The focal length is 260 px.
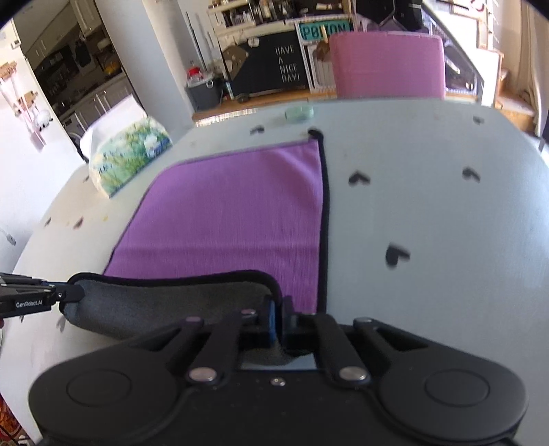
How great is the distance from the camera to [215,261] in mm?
261

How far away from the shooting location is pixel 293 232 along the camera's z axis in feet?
0.86

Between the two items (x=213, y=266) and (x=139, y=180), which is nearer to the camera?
(x=213, y=266)

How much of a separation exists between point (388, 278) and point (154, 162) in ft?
1.55

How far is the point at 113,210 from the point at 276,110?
1.211ft

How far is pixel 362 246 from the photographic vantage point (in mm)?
238

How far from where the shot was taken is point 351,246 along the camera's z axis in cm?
24.1

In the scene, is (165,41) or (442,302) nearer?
(442,302)

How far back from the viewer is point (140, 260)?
288mm

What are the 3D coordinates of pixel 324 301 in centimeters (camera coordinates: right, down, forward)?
(3.8, 5.4, 21.0)

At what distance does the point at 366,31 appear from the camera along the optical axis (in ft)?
3.88

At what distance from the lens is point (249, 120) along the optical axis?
0.47 metres

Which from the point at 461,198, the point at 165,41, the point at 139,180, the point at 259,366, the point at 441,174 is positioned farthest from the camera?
the point at 165,41

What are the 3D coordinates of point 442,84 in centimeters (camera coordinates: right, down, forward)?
(107.8, -102.2, 121.3)

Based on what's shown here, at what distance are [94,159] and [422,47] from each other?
5.735ft

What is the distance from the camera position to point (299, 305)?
0.21 m

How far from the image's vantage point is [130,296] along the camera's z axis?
0.643ft

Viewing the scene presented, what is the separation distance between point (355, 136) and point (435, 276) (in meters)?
0.25

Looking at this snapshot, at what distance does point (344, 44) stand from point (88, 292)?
64.70 inches

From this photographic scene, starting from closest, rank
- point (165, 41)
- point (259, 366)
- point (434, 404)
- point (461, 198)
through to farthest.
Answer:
1. point (434, 404)
2. point (259, 366)
3. point (461, 198)
4. point (165, 41)

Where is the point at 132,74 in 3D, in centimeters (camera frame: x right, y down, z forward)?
(-125.2, -138.3, 156.9)

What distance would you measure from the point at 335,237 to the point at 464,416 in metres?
0.22
